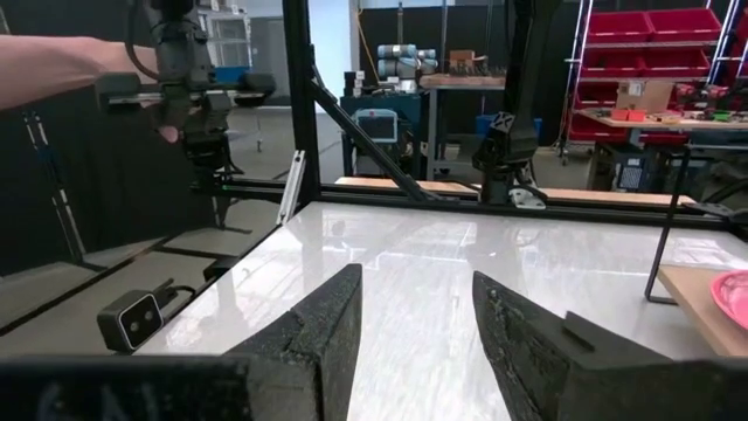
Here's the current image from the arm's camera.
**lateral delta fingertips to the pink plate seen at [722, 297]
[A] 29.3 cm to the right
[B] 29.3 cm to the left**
A

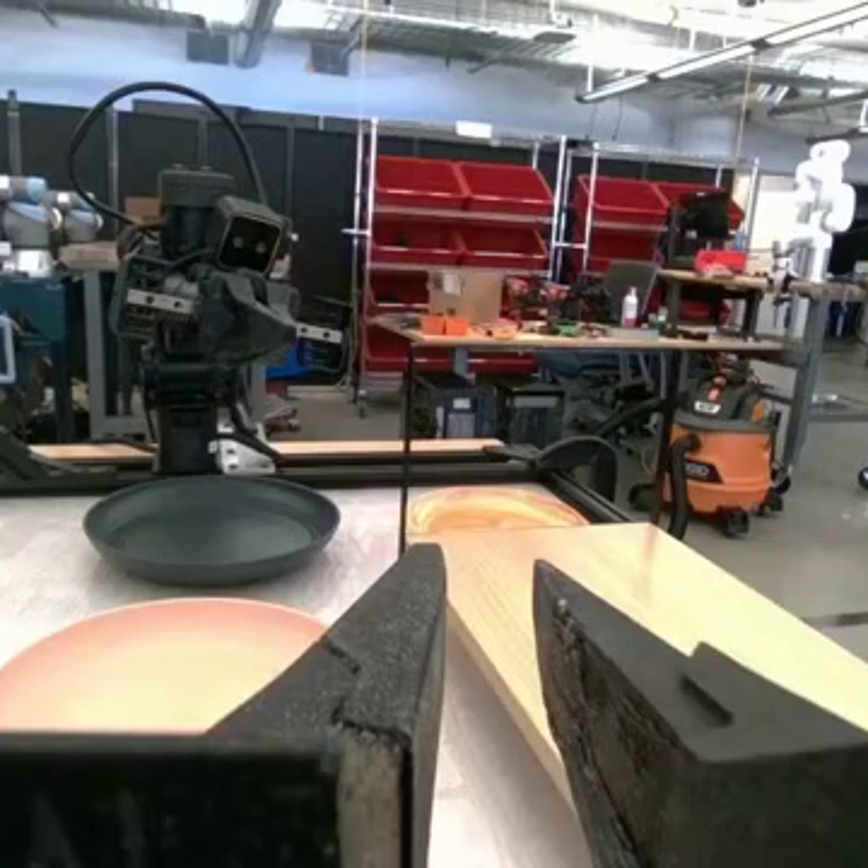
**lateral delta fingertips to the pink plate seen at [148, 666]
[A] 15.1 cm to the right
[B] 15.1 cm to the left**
B

